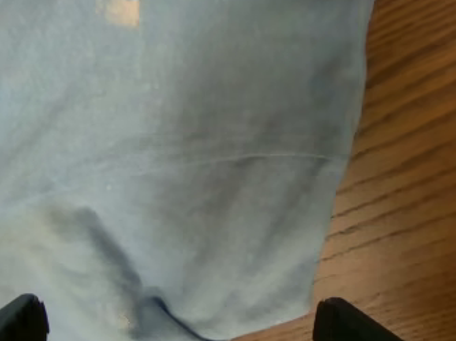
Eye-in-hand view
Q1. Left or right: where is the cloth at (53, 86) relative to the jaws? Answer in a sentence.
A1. The side of the gripper that the cloth at (53, 86) is on is the left.

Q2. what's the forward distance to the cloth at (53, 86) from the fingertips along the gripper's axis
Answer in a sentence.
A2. The approach depth from the fingertips to the cloth at (53, 86) is about 109 millimetres.

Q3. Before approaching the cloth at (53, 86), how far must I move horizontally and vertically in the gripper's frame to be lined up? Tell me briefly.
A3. It's 53 millimetres to the left and 21 millimetres up.

